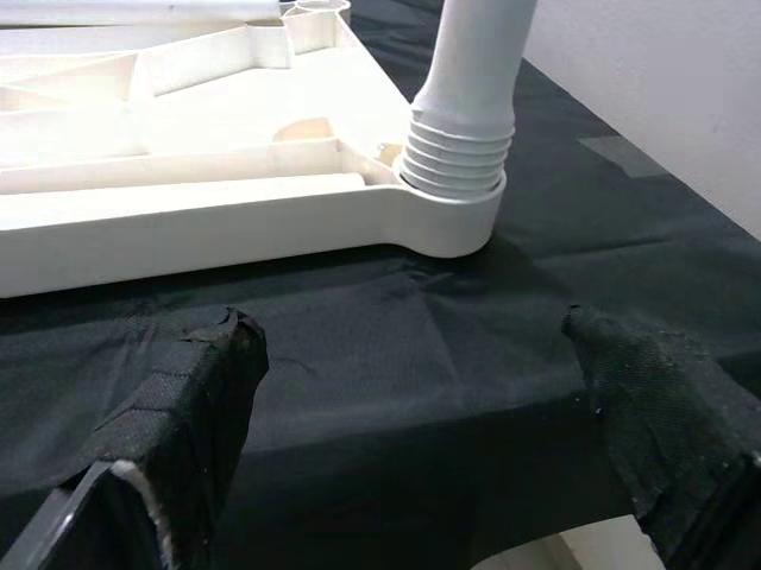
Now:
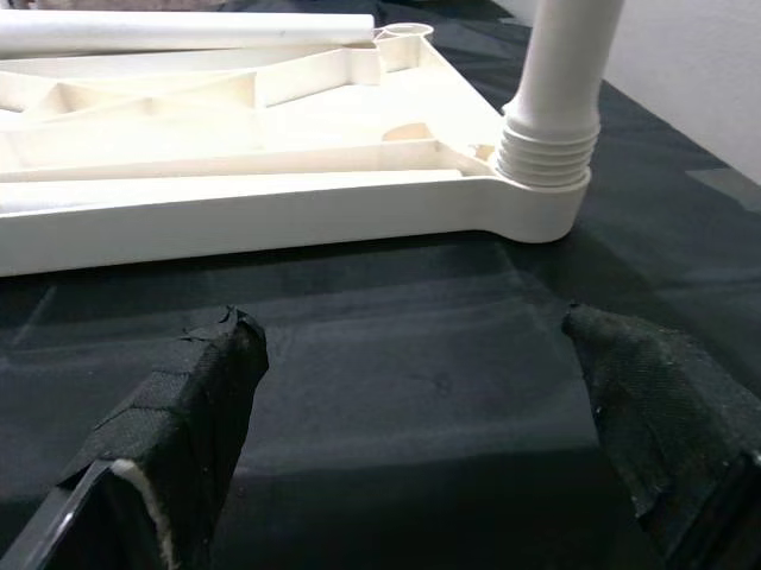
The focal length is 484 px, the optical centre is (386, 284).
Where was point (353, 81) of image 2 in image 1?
[260, 64]
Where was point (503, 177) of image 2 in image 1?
[410, 186]
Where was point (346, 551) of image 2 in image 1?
out of view
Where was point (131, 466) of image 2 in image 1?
on the gripper
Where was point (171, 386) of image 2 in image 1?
on the gripper
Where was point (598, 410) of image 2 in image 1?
on the gripper
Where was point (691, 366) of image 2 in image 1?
on the gripper
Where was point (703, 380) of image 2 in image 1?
on the gripper
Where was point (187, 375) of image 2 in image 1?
on the gripper
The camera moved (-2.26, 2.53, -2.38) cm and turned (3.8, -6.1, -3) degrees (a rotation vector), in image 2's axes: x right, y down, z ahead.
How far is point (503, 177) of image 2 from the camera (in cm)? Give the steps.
Same point in image 1: (410, 186)
Lens distortion: small
With the camera's turn undone = (410, 186) rotated by (-3.8, 6.1, 3) degrees = (466, 221)
Parallax in y = 221 − 177 = 44 px
Pixels from centre = 221 − 284 = -63 px
Depth = (focal length × move down − pixels from centre × move ahead) ÷ parallax = (484 × 2.53 − (-63) × (-2.38)) ÷ 44 = (1224.52 − 149.94) ÷ 44 = 1074.58 ÷ 44 = 24.4 cm
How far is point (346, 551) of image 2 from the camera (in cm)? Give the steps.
Same point in image 1: out of view, so can't triangulate
Estimated depth ≈ 15.2 cm
